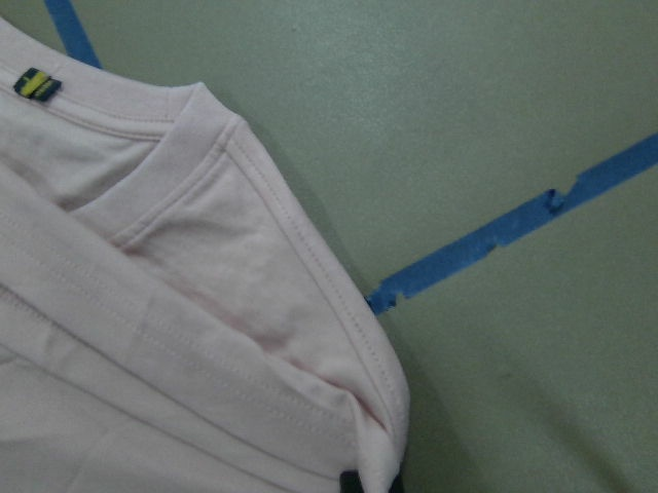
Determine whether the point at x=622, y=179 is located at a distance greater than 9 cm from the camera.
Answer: Yep.
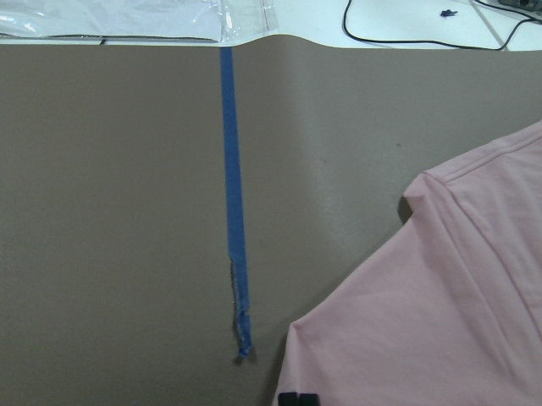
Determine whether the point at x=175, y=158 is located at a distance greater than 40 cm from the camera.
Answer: Nope.
